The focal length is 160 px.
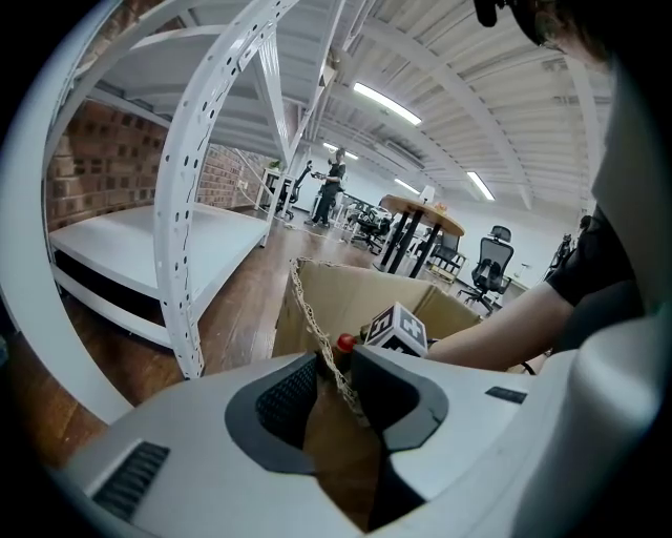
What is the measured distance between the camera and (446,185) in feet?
14.260

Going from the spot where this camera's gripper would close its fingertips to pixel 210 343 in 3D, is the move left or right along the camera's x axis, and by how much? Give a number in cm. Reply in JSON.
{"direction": "left", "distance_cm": 32.5}

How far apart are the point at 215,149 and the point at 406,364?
1.551 meters

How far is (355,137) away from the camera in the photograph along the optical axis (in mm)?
3687

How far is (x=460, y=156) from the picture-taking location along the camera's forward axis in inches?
109.29

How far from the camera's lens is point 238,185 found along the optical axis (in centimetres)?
158.5

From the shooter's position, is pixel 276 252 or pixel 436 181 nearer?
pixel 276 252

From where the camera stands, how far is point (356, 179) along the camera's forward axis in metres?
4.515

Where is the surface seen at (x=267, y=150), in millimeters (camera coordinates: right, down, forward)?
(-357, -603, 679)

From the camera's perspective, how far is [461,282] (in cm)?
389.8

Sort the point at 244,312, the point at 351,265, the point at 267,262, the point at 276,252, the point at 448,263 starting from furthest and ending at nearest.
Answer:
the point at 448,263 → the point at 351,265 → the point at 276,252 → the point at 267,262 → the point at 244,312

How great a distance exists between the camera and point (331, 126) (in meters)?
3.543

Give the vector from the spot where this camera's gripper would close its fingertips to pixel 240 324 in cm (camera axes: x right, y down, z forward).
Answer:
(-29.2, 11.8, 31.0)

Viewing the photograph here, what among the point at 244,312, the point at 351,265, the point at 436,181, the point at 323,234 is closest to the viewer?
the point at 244,312

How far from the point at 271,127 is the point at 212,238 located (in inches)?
15.34

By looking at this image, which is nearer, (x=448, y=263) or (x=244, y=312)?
(x=244, y=312)

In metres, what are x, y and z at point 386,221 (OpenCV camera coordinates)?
(0.899, -0.812, 2.688)

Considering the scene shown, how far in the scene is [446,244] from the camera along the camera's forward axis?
287.3 centimetres

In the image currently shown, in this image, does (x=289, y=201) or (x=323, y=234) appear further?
(x=289, y=201)

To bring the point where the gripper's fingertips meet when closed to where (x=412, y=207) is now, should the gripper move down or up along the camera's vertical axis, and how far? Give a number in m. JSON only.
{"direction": "up", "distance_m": 0.605}

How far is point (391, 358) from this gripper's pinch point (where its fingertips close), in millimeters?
35

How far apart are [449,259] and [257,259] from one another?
336.7cm

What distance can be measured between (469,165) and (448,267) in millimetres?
2705

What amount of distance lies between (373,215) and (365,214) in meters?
0.177

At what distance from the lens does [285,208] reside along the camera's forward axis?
265.4cm

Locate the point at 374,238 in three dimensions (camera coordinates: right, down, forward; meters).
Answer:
(0.767, -0.584, 3.121)

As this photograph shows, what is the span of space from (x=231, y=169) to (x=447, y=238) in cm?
367.1
